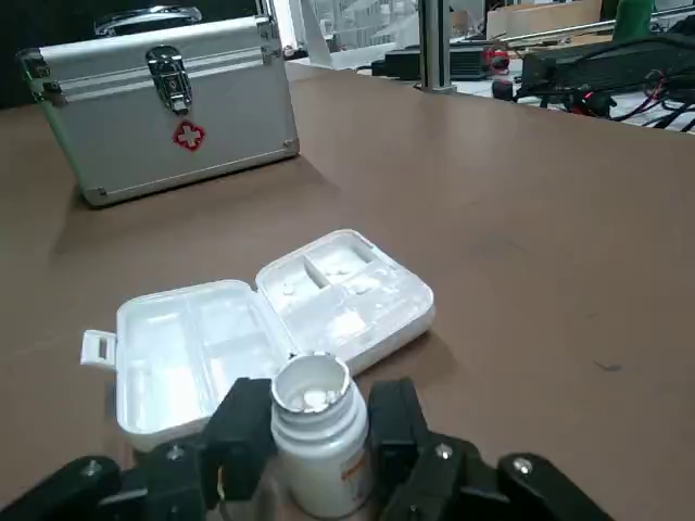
The spot at (40, 358) lies at a distance from the medicine box at (266, 330) of about 145 mm.
Comparing the spot at (586, 423) and the medicine box at (266, 330), the more distant object is the medicine box at (266, 330).
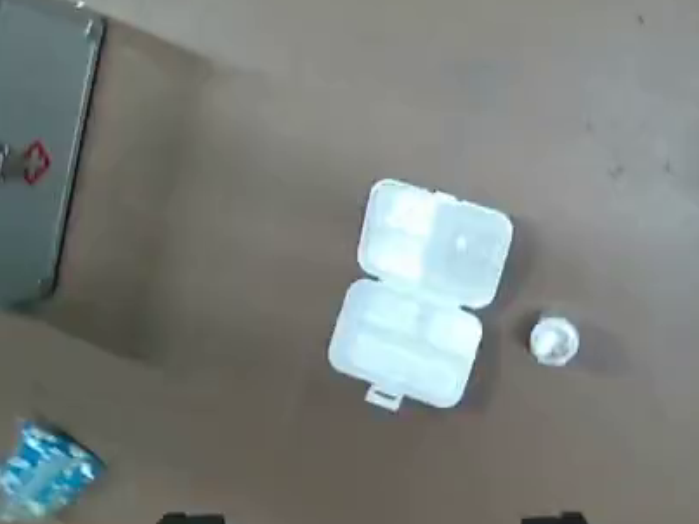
The worktop at (588, 49) lies at a distance from the spot at (453, 59) of about 96 mm.
Comparing the spot at (52, 393) and the worktop at (588, 49), the more distant object is the spot at (52, 393).
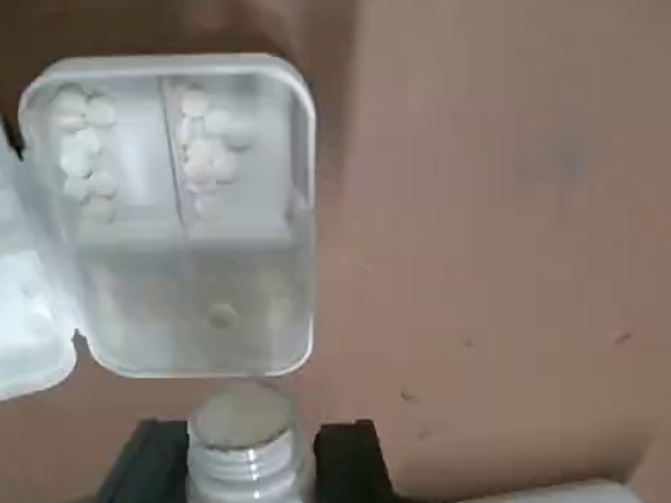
The medicine box at (167, 216) lies at a distance from the spot at (523, 201) of about 125 mm.
Comparing the spot at (64, 263) and the spot at (56, 457), the more distant object is the spot at (56, 457).
